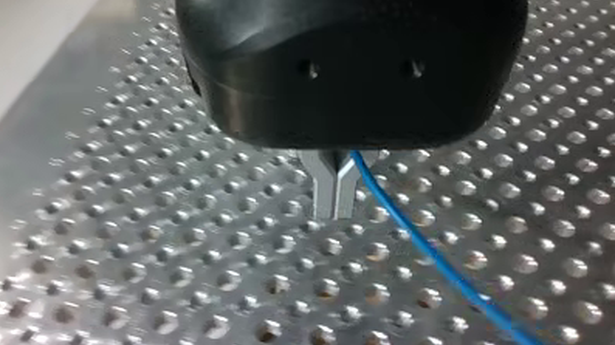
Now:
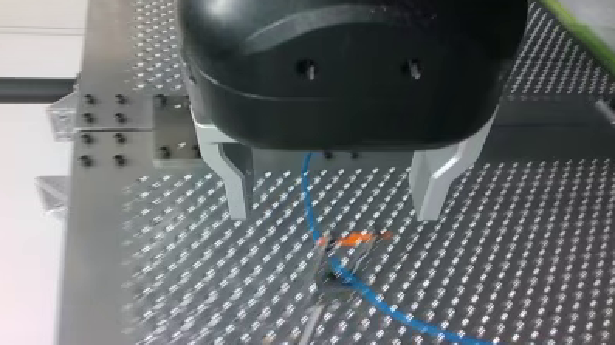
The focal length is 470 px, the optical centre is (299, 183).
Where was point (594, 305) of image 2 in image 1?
out of view
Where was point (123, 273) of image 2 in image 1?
[128, 40]
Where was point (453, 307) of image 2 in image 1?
[589, 128]
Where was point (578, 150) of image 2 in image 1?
out of view
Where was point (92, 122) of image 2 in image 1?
out of view
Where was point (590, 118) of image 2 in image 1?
out of view
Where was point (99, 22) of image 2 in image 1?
out of view
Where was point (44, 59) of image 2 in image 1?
out of view
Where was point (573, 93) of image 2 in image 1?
out of view
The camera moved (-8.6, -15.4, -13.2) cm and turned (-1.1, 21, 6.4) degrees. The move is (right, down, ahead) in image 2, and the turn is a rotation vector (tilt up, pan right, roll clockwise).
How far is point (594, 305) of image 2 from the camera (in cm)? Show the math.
Same point in image 1: out of view, so can't triangulate
Depth ≈ 44.8 cm
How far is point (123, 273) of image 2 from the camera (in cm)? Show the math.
Same point in image 1: (128, 40)
Lens distortion: small
With the camera's turn undone = (128, 40) rotated by (1.1, -21, -6.4) degrees = (-133, 29)
Parallax in x = -133 - 123 = -256 px
Pixels from centre = -133 - 299 = -432 px
Depth = (focal length * move right - pixels from centre * move ahead) / parallax = (470 * (-8.6) - (-432) * (-13.2)) / (-256) = (-4042 - 5702.4) / (-256) = -9744.4 / (-256) = 38.1 cm
